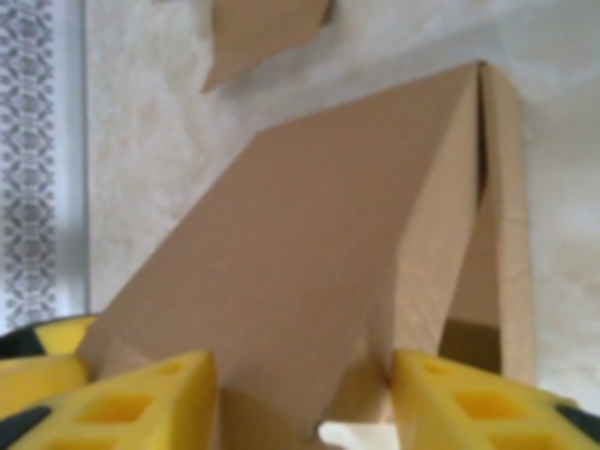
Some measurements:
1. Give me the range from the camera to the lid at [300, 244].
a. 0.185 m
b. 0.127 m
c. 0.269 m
b. 0.127 m
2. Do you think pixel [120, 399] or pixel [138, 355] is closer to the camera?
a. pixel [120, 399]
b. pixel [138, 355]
a. pixel [120, 399]
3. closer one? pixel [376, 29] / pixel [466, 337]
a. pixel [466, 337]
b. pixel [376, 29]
a. pixel [466, 337]
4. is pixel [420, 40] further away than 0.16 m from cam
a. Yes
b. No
a. Yes
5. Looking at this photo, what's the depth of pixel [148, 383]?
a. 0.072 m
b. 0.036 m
a. 0.072 m
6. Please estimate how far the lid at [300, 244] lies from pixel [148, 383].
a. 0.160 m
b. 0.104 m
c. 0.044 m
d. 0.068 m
d. 0.068 m
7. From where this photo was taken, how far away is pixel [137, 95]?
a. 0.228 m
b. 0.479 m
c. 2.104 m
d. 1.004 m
b. 0.479 m
